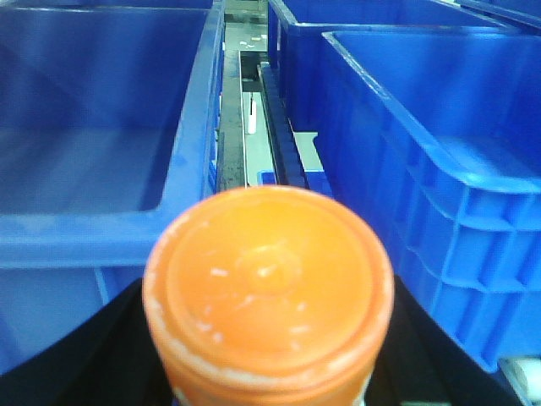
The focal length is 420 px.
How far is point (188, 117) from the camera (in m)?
0.25
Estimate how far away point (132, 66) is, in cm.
57.4
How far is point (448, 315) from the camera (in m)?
0.28
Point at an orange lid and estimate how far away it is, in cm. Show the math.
Position in the image: (268, 274)
Opposite edges: (143, 295), (393, 295)
Apparent size = 393 - 143 = 250 px
Actual size ≈ 4.9 cm
Distance from the camera = focal length * actual size / apparent size = 420 * 4.9 / 250 = 8.2 cm
